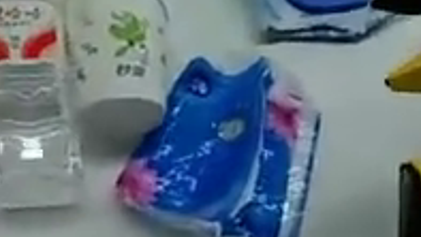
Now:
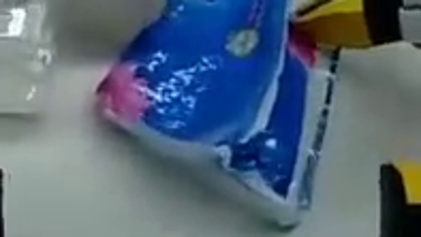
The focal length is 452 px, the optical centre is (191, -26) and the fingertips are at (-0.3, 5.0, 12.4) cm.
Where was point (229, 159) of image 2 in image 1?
[220, 231]
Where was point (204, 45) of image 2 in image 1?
[200, 135]
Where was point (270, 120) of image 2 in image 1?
[256, 192]
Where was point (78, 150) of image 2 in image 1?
[101, 230]
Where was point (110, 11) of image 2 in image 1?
[121, 126]
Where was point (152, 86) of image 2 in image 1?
[160, 174]
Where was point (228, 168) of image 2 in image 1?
out of view
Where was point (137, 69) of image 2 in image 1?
[147, 162]
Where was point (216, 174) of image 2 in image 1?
out of view
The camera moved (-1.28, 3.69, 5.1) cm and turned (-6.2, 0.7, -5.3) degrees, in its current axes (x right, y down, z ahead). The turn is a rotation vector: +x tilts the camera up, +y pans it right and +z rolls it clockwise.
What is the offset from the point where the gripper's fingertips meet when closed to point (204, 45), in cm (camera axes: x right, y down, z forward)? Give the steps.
Match in image 1: (200, 135)
Lens distortion: too large to triangulate
Estimated depth ≈ 22.4 cm
Right of the camera = (x - centre x) * depth / focal length = (204 - 191) * 22.4 / 452 = 0.6 cm
Down from the camera = (y - centre y) * depth / focal length = (45 - (-26)) * 22.4 / 452 = 3.5 cm
Offset = (right, down, depth) - fingertips = (0.6, 3.5, 22.4) - (-0.3, 5.0, 12.4) = (0.9, -1.5, 10.0) cm
Between the fingers? no
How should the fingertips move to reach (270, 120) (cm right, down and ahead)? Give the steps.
Match in image 1: (256, 192)
Lens distortion: large, but it has little effect on this depth
Without the rotation = (256, 192) rotated by (6.2, -0.7, 5.3) degrees = (230, 139)
Disparity in x = 230 - 270 = -40 px
Pixels from centre = 230 - 191 = 39 px
Depth = (focal length * move right - pixels from centre * move ahead) / disparity = (452 * (-1.28) - 39 * 5.1) / (-40) = (-578.56 - 198.9) / (-40) = -777.46 / (-40) = 19.4 cm
Right of the camera ≈ 3.5 cm
Down from the camera ≈ 6.6 cm
Offset = (right, down, depth) - fingertips = (3.5, 6.6, 19.4) - (-0.3, 5.0, 12.4) = (3.8, 1.6, 7.0) cm
Between the fingers? no
